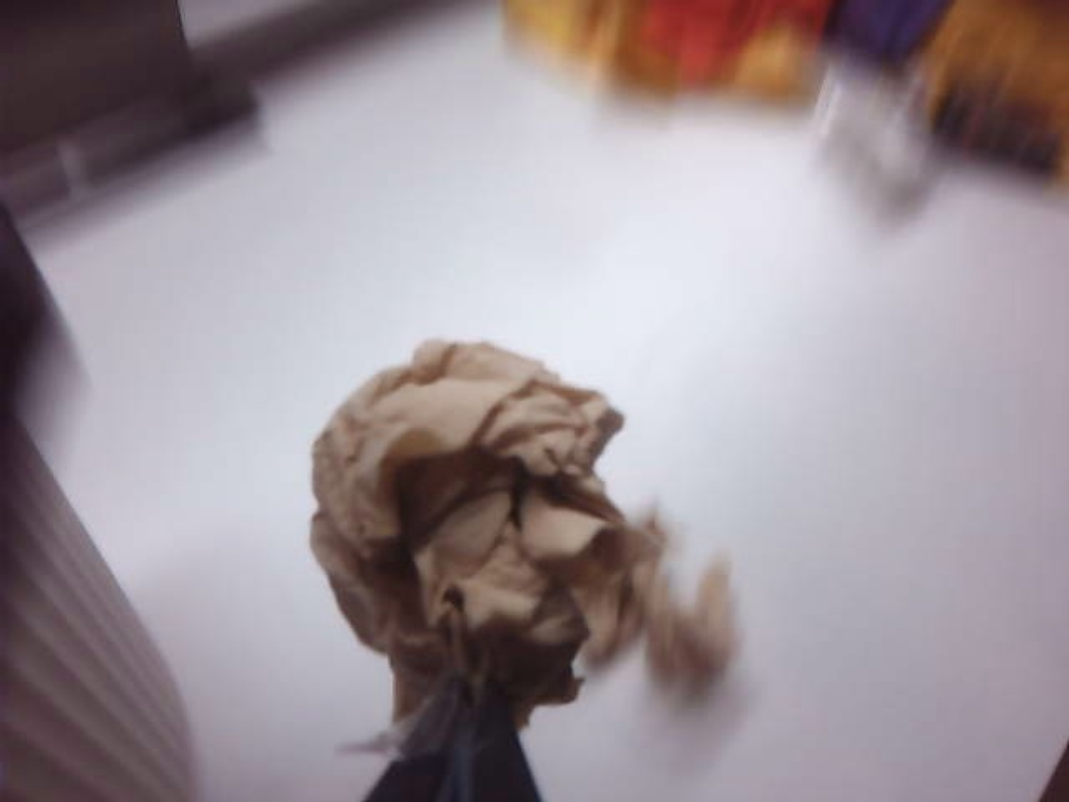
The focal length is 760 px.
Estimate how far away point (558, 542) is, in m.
0.093
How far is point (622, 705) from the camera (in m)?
0.327
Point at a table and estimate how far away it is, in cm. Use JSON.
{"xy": [802, 420], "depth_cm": 42.2}
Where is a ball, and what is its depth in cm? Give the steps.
Position in the image: (468, 510)
Opposite edges: (480, 342), (544, 704)
Size in the image = sqrt((544 - 480)^2 + (704 - 342)^2) = 368 px
Actual size ≈ 5.2 cm
Depth = focal length * actual size / size in the image = 760 * 5.2 / 368 = 10.7 cm
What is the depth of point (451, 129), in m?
0.540
